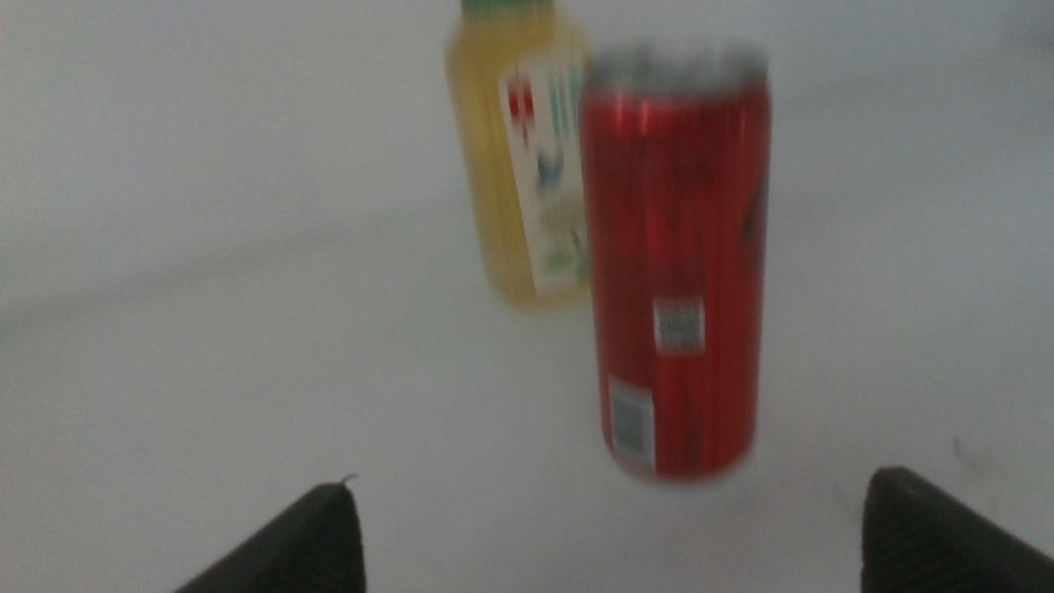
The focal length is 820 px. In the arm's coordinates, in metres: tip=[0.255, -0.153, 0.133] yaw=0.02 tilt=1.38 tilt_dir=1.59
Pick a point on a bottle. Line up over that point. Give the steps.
Bottle: pixel (518, 51)
Going straight down, the gripper lands: below the image
Gap right in the image ≈ -0.028 m
Gap up in the image ≈ 0.277 m
Image right, in the arm's axes = (cos(yaw), sin(yaw)) = (cos(0.02), sin(0.02)) = (1.000, 0.020)
Image up, in the arm's axes = (-sin(yaw), cos(yaw)) = (-0.020, 1.000)
Move = gap right * image right + gap up * image up = -0.028 * (1.000, 0.020) + 0.277 * (-0.020, 1.000) = (-0.034, 0.276) m
Goal = tip + move = (0.255, -0.153) + (-0.034, 0.276) = (0.221, 0.123) m
Distance to move = sqrt((-0.034)^2 + 0.276^2) = 0.278 m
Lined up already (within 0.02 m)? 0.278 >= 0.02, so no
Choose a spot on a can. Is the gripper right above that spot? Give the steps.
Can: pixel (696, 219)
Going straight down, the gripper lands: below the image
Gap right in the image ≈ 0.027 m
Gap up in the image ≈ 0.119 m
Image right, in the arm's axes = (cos(yaw), sin(yaw)) = (cos(0.02), sin(0.02)) = (1.000, 0.020)
Image up, in the arm's axes = (-sin(yaw), cos(yaw)) = (-0.020, 1.000)
Move = gap right * image right + gap up * image up = 0.027 * (1.000, 0.020) + 0.119 * (-0.020, 1.000) = (0.025, 0.120) m
Goal = tip + move = (0.255, -0.153) + (0.025, 0.120) = (0.280, -0.033) m
Distance to move = sqrt(0.025^2 + 0.120^2) = 0.123 m
Lined up (within 0.02 m)? 0.123 >= 0.02, so no
